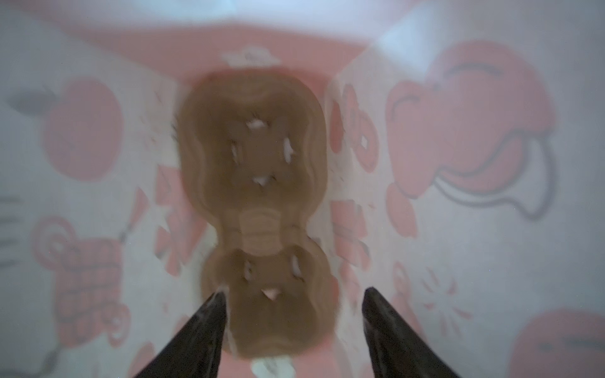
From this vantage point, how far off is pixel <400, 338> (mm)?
Roughly 64mm.
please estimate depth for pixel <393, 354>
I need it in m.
I'd estimate 0.070m.
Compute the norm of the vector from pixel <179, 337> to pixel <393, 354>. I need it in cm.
I get 7.0cm.
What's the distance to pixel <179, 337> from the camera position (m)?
The depth is 0.068m.
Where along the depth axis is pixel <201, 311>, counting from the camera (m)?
Roughly 0.079m from the viewpoint.
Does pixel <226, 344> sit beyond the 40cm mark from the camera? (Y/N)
N
